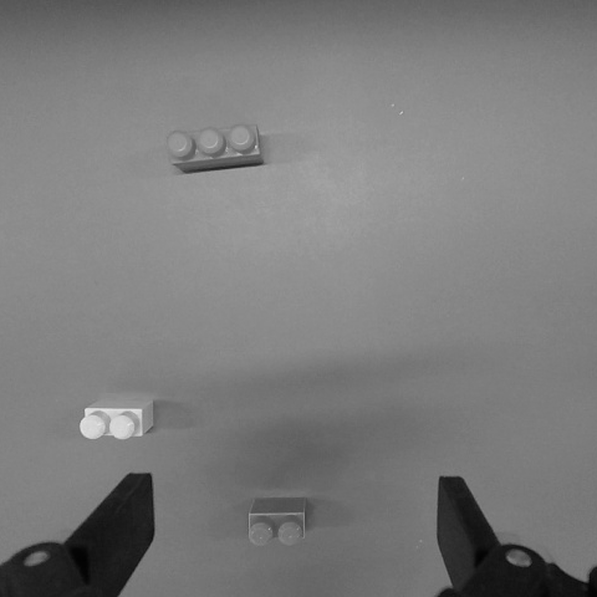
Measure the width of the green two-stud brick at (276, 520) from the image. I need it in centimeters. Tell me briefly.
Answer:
About 6.4cm, judging by the image.
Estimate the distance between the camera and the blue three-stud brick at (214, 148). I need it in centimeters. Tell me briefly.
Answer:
49.1cm.
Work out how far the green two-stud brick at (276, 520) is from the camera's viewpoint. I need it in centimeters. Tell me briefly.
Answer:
53.1cm, roughly.
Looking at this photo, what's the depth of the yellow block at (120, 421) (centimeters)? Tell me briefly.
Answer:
That's 50.8cm.
